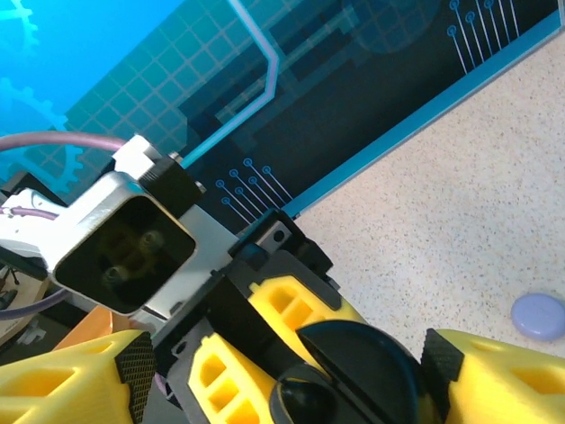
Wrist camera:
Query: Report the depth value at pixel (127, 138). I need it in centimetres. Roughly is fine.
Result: 63
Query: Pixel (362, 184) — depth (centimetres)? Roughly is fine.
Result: 66
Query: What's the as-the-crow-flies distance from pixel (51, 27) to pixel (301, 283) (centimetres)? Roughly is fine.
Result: 60
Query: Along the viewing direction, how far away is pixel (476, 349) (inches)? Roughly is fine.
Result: 3
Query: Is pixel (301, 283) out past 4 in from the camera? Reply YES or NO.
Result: YES
